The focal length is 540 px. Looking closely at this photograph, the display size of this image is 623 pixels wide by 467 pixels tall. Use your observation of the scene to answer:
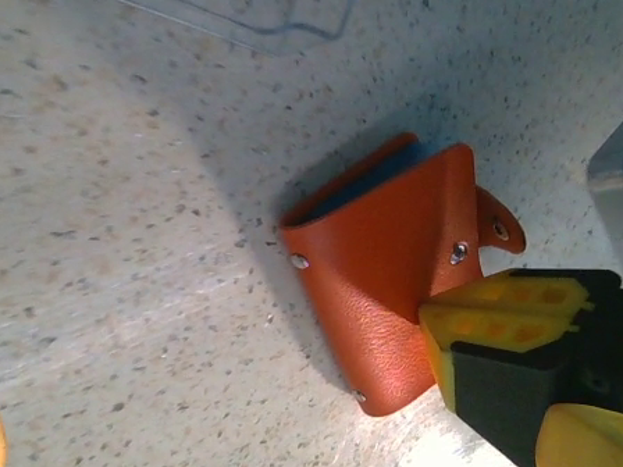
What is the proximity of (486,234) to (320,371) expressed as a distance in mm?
89

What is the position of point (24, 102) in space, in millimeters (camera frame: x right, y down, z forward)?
(-78, -36, 140)

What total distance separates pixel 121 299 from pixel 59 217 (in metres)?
0.034

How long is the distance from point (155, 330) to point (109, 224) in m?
0.042

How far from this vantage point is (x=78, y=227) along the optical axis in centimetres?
15.8

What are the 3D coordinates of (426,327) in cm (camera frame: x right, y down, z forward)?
(4.4, 3.6, 21.3)

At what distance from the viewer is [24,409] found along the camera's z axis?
6.48 inches

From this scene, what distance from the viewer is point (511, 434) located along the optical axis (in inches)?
7.42

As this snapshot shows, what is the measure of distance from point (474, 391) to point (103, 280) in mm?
130

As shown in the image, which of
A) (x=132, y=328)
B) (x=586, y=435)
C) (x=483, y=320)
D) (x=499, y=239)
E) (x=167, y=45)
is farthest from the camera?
(x=499, y=239)

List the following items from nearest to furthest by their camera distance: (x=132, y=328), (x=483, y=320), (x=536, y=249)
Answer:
(x=132, y=328)
(x=483, y=320)
(x=536, y=249)

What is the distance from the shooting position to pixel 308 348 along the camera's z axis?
0.221 metres

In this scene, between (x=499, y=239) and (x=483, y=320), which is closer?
(x=483, y=320)

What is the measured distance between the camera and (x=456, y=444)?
29.7 cm

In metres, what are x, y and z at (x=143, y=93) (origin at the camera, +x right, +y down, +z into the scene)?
(-0.050, -0.041, 0.157)

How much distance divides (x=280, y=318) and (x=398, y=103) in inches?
3.68

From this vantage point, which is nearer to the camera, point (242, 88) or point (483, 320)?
point (242, 88)

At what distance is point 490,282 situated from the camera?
21.6 centimetres

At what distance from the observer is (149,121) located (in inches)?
6.29

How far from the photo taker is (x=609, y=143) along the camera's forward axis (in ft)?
0.449

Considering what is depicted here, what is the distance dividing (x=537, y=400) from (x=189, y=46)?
150mm

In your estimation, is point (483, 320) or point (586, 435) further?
point (483, 320)

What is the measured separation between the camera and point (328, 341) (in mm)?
222
